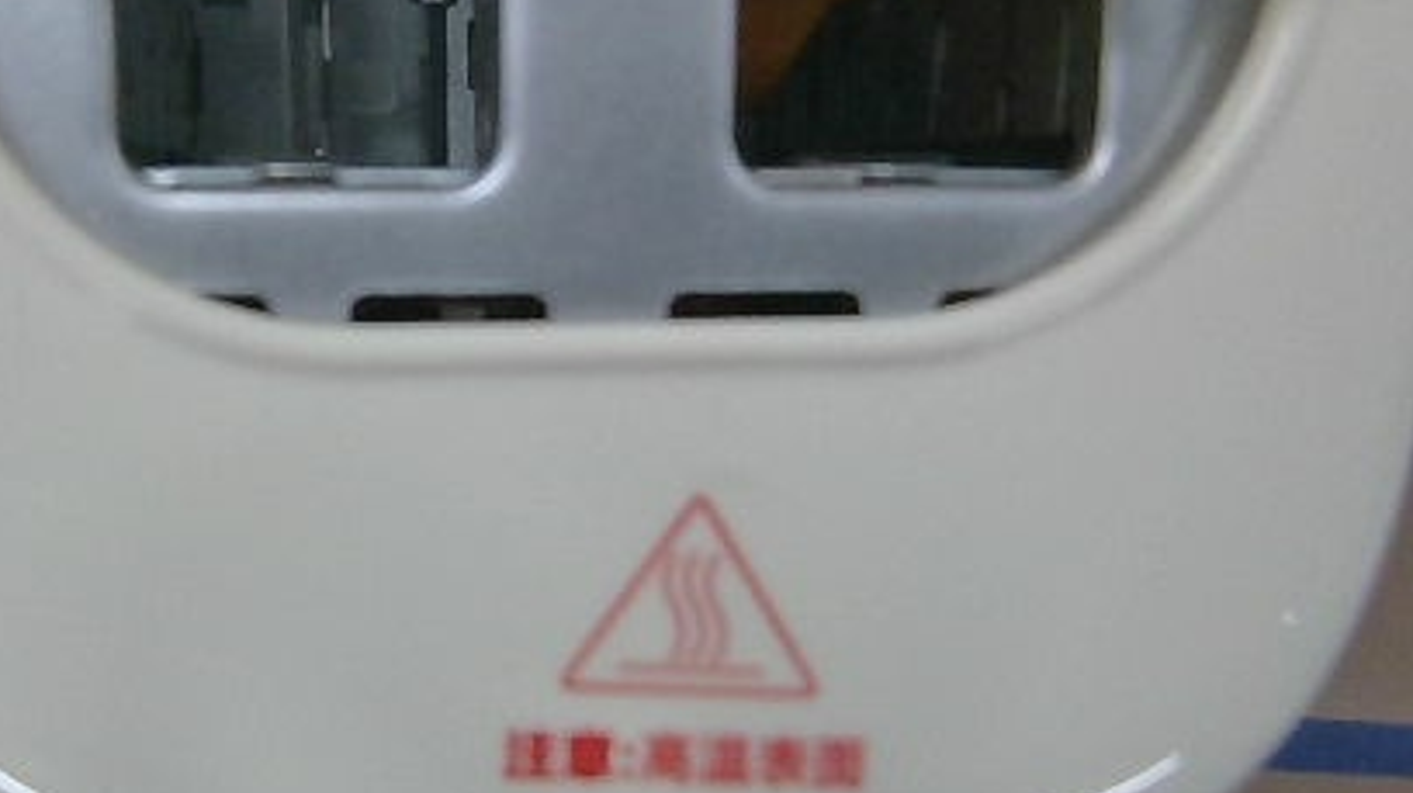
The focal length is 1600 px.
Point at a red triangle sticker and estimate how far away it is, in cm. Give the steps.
Pixel: (694, 625)
Opposite edges: (689, 500), (689, 694)
Span in pixels = 694 - 500 = 194 px
Actual span ≈ 1.4 cm
Depth = focal length * actual span / span in pixels = 1600 * 1.4 / 194 = 11.5 cm
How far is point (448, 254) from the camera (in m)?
0.112
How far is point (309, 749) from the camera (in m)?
0.111
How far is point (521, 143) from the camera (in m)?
0.111
